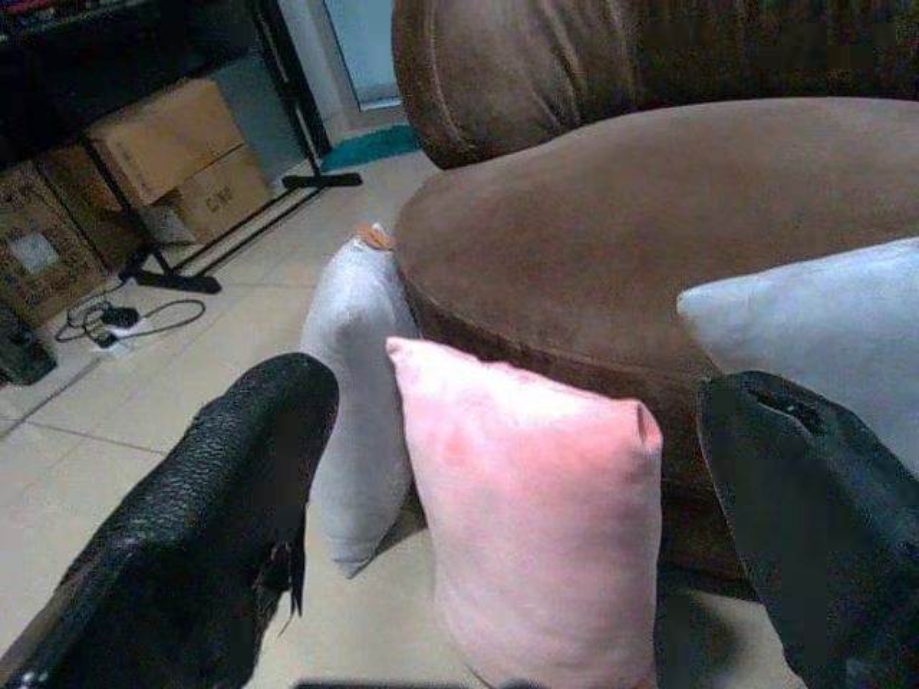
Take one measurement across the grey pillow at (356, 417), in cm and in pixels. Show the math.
Physical size ≈ 45.0 cm
Endpoints: (350, 577), (363, 242)
Size in pixels = √((363 - 350)² + (577 - 242)²) = 335 px
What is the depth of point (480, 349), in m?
0.566
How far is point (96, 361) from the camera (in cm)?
145.4
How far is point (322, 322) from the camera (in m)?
0.616
